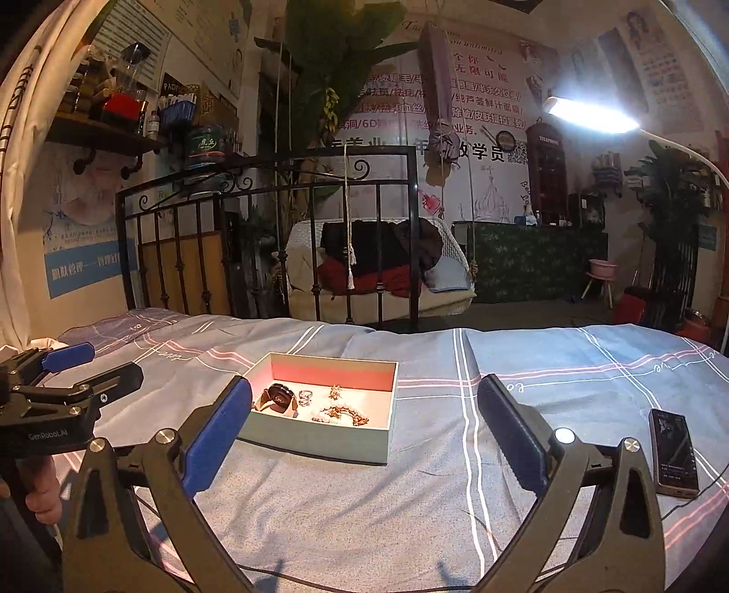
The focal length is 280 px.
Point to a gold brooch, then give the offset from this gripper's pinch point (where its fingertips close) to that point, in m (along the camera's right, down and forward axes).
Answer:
(336, 390), offset (-0.039, 0.101, 0.256)

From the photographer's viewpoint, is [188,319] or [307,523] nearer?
[307,523]

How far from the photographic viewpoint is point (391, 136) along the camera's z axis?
7.956 feet

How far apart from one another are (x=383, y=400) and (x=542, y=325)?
193.1 cm

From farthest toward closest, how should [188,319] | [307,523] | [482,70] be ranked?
[482,70]
[188,319]
[307,523]

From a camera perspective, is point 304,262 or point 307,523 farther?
point 304,262

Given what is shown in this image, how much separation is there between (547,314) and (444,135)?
5.829 feet

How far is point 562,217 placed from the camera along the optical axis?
8.107 feet

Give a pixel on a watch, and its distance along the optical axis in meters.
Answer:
(279, 398), 0.336 meters

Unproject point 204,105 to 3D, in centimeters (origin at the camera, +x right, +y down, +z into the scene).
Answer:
(-93.8, -111.9, 117.7)

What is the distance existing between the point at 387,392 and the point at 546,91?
3.93m

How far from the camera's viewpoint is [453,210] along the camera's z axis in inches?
101.46

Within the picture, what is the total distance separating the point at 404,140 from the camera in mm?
2436

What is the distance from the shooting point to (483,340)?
0.51m

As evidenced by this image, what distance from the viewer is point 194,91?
104.3 centimetres

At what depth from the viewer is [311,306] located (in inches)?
57.15

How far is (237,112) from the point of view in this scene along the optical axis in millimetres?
2019

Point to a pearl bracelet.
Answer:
(337, 413)

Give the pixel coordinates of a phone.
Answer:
[673,453]

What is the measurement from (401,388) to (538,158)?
3.15 meters

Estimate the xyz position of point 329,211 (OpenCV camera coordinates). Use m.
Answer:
(-0.318, -0.780, 2.545)
